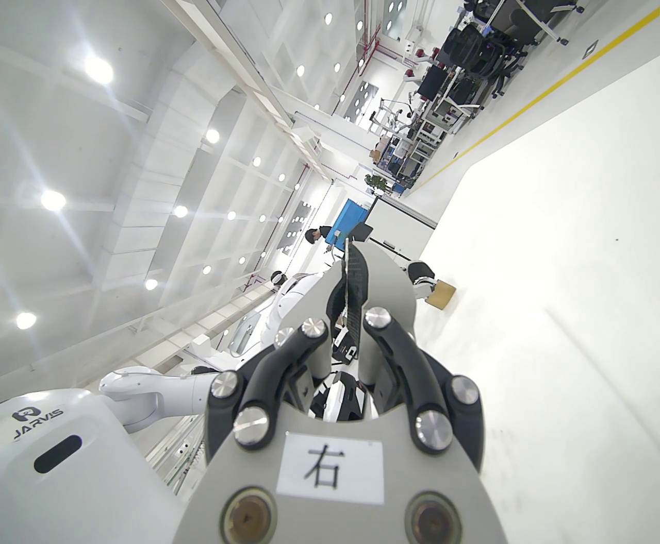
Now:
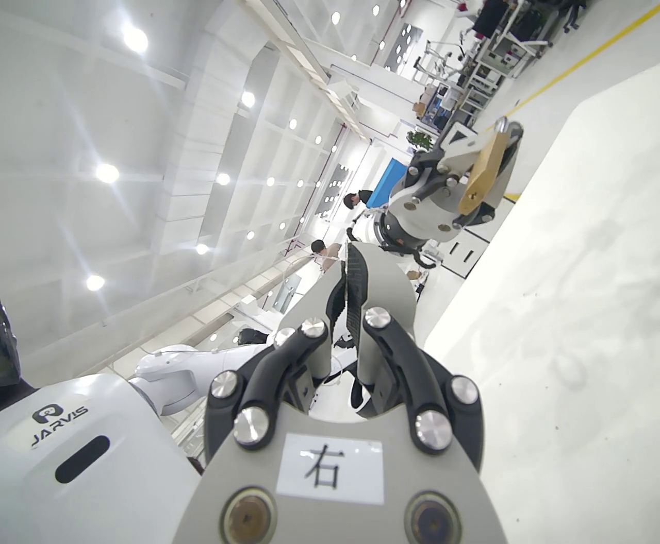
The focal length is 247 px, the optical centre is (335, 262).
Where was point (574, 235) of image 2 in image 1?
[452, 261]
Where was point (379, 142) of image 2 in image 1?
[340, 182]
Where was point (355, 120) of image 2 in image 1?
[317, 161]
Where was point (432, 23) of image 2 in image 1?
[386, 83]
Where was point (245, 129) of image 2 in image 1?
[208, 164]
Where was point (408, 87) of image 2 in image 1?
[365, 136]
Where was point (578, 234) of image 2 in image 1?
[454, 260]
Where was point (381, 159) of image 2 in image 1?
[342, 198]
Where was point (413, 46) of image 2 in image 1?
[370, 101]
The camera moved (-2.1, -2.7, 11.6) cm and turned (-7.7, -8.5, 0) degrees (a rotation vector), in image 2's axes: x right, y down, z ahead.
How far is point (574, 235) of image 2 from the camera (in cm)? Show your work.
Same point in image 1: (452, 261)
Lens distortion: too large to triangulate
Depth by eye: about 30.6 cm
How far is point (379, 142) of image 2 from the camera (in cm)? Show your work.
Same point in image 1: (340, 182)
Lens distortion: small
Without the rotation = (340, 182) rotated by (7.7, 8.5, 0) degrees = (378, 142)
Shift in x = 378 - 379 = -1 px, too small to triangulate
Depth by eye: about 584.2 cm
